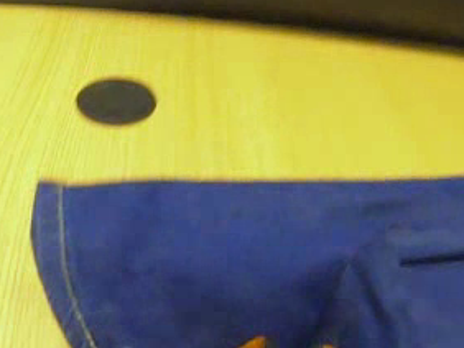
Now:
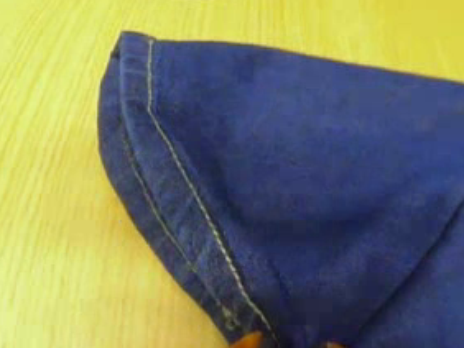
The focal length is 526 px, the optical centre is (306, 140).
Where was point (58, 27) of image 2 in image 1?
[5, 158]
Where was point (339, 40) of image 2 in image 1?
[245, 148]
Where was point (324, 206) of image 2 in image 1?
[238, 296]
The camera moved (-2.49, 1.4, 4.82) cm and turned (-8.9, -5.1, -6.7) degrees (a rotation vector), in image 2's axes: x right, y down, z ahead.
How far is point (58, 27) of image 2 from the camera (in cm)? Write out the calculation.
In image 1: (5, 158)
Lens distortion: too large to triangulate
Estimated depth ≈ 24.3 cm
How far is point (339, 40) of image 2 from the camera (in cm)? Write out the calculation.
In image 1: (245, 148)
Lens distortion: too large to triangulate
Estimated depth ≈ 29.0 cm
